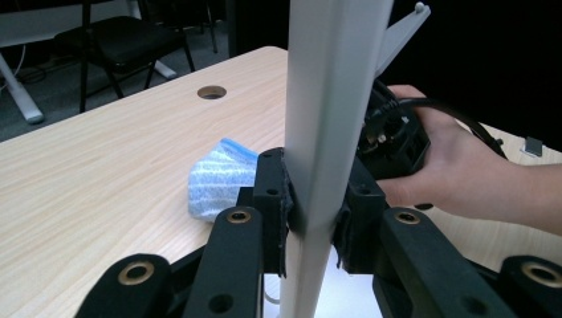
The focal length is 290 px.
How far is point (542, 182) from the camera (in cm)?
20.1
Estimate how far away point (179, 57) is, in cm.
200.1
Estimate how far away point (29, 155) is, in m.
0.349
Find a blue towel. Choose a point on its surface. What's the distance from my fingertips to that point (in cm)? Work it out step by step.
Where the fingertips would meet: pixel (305, 178), depth: about 11.4 cm
Blue towel: pixel (223, 172), depth: about 26.5 cm
Ahead = object depth - fingertip depth = 26.5 - 11.4 = 15.1 cm
Right of the fingertips: about -6.2 cm
Down from the fingertips: about 0.5 cm
Straight-line distance = sqrt(ahead^2 + right^2 + down^2) = sqrt(15.1^2 + (-6.2)^2 + 0.5^2) = 16.3 cm
